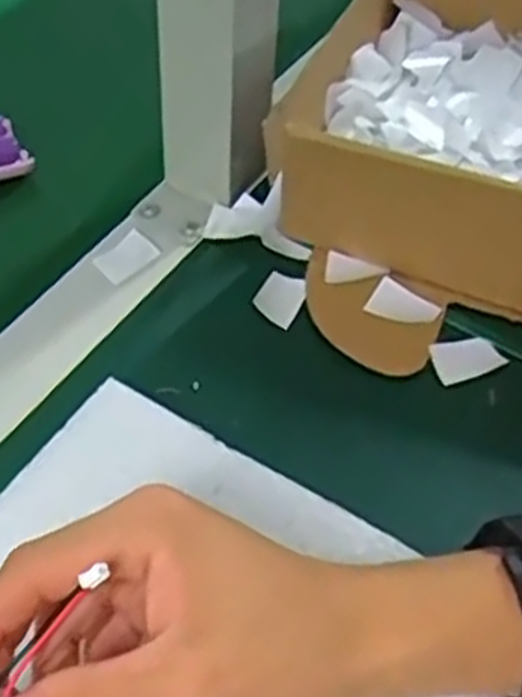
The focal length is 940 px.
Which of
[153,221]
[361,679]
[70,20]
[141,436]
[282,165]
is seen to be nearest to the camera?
[361,679]

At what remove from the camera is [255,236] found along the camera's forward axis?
0.457m

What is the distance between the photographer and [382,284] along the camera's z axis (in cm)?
43.6

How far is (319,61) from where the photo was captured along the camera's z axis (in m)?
0.456

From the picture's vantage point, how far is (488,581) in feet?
0.938

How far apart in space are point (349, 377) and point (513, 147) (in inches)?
5.98

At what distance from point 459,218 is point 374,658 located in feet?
0.669

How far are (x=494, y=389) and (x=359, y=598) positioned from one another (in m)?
0.161

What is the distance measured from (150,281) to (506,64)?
23.0cm

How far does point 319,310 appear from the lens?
42.9 centimetres

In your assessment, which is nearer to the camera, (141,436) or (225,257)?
(141,436)

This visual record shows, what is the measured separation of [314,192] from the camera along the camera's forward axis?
424 mm

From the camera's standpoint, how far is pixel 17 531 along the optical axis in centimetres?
34.5

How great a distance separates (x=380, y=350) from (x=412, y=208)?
0.206 feet

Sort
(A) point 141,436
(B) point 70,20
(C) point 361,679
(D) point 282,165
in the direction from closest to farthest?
(C) point 361,679, (A) point 141,436, (D) point 282,165, (B) point 70,20

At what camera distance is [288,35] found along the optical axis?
1.493 meters

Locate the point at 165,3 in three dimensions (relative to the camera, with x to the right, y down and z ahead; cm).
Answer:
(-4.2, -15.0, 40.4)

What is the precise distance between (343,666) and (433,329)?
19.3cm

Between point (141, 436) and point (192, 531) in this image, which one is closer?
point (192, 531)

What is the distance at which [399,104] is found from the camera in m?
0.478

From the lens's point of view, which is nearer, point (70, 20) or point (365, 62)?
point (365, 62)

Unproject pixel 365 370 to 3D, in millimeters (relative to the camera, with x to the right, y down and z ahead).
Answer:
(45, 9, 413)

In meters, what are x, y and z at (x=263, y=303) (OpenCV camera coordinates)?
(0.001, -0.021, 0.432)
